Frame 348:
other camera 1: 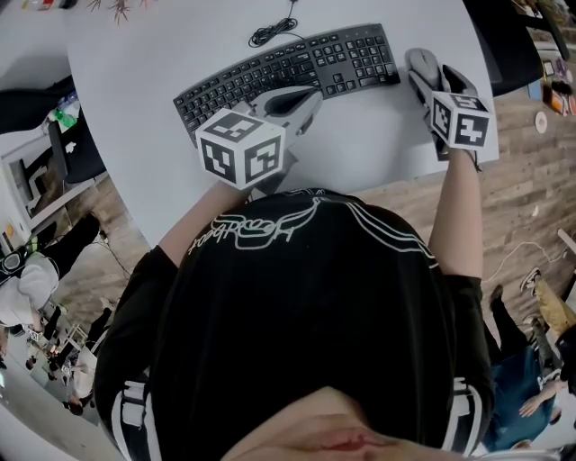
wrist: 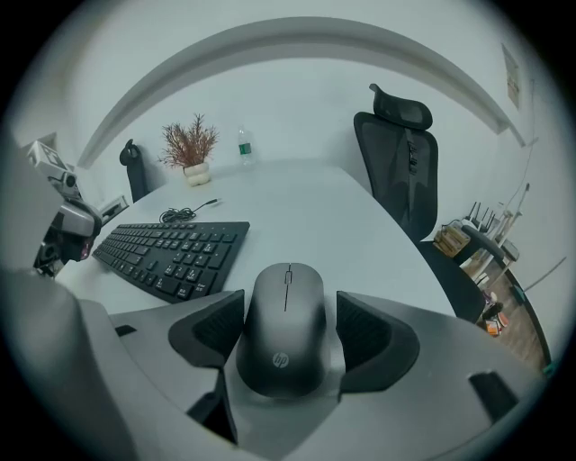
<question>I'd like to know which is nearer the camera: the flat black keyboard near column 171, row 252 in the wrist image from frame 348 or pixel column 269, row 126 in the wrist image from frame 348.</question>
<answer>the flat black keyboard near column 171, row 252 in the wrist image from frame 348</answer>
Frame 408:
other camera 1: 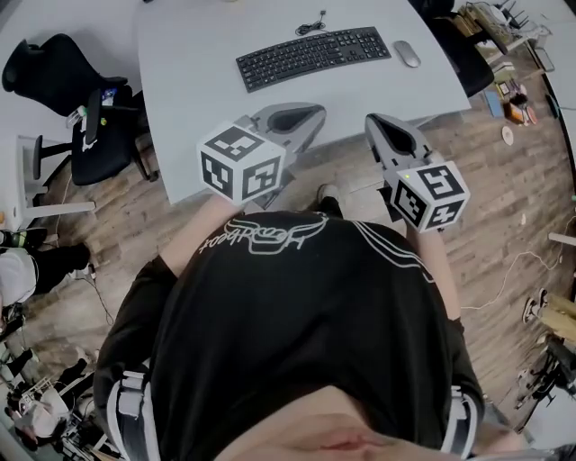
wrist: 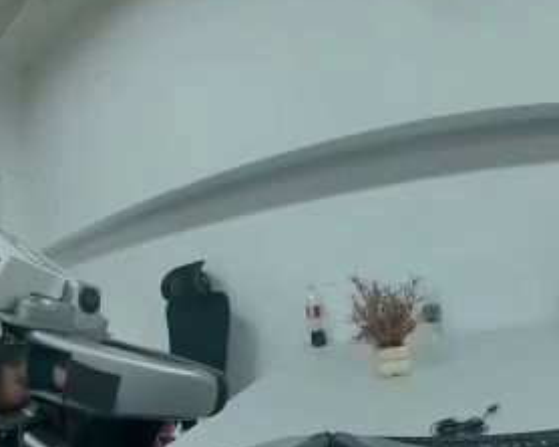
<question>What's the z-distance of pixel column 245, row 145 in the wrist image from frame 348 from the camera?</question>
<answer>26.2 inches</answer>
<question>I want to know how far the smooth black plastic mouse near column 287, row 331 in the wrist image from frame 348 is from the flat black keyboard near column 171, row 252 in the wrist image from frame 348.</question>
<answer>7.0 inches</answer>
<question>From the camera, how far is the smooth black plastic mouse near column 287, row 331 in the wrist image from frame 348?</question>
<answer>2.8 inches</answer>
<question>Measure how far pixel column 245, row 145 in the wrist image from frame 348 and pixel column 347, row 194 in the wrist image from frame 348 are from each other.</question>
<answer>25.8 inches</answer>
